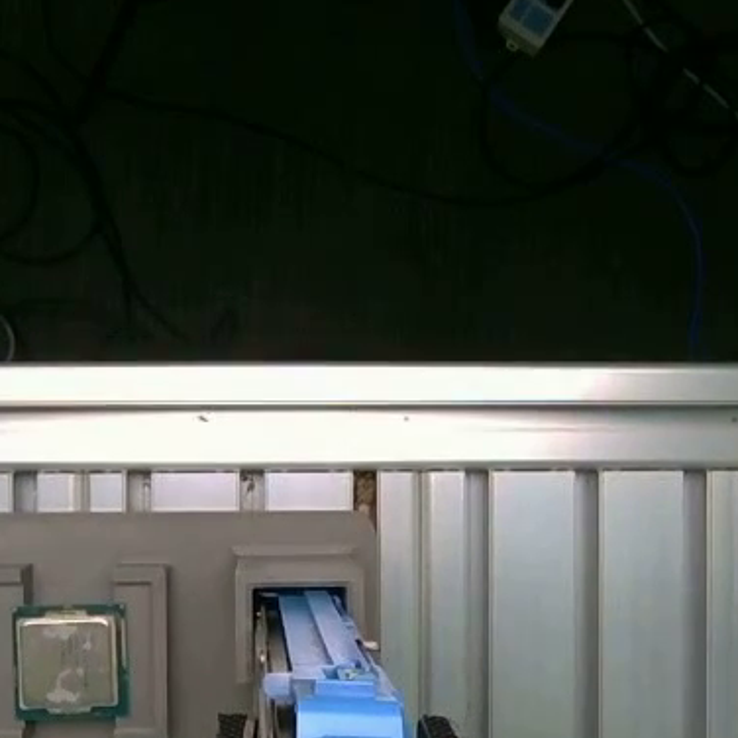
Q: Estimate how far from the lens the disk at <315, 636> is. Use centimeters. Just the number.
A: 18.2
Q: For a 5.5 cm opening, is the processor at <69, 662> narrow enough? (yes/no)
A: Yes.
Q: In this picture, how far from the camera is the processor at <69, 662>? Use centimeters. Just the number.
A: 25.2
Q: Kindly provide the distance between the processor at <69, 662> and the disk at <315, 636>. Use centimeters. Just the number.
A: 10.8
